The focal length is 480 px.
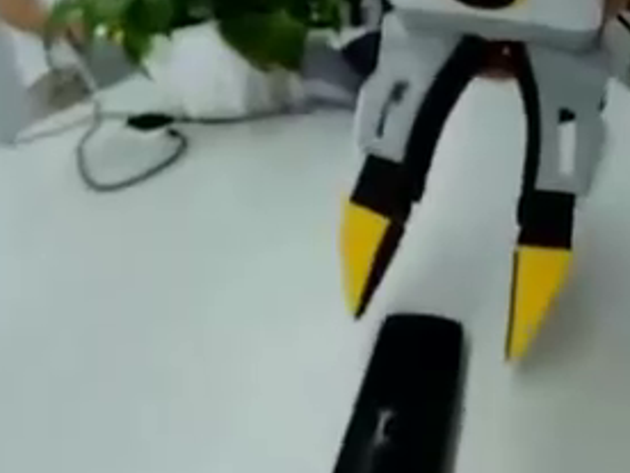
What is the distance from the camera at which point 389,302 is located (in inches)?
9.78

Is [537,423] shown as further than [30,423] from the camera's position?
No

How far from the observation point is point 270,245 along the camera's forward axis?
315 mm

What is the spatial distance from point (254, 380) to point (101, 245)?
210 mm

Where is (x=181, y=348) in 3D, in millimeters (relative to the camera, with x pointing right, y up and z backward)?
(-69, -55, -237)

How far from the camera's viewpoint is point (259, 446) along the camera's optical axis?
0.179 m

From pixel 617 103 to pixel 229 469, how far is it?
70.7cm

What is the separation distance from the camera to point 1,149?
83.9cm

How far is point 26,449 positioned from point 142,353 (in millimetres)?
81

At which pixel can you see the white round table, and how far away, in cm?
(28, 414), 20.9 cm

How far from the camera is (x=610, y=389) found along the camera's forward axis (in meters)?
0.176

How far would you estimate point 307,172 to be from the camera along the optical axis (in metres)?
0.416

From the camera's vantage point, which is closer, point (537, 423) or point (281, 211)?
point (537, 423)

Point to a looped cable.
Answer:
(128, 149)

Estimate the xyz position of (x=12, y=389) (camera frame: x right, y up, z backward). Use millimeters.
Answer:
(-174, -75, -226)

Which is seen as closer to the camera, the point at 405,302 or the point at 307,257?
the point at 405,302

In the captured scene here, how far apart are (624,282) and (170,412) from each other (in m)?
0.256

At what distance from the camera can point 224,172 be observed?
442 mm

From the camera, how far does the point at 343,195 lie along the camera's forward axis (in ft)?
1.206
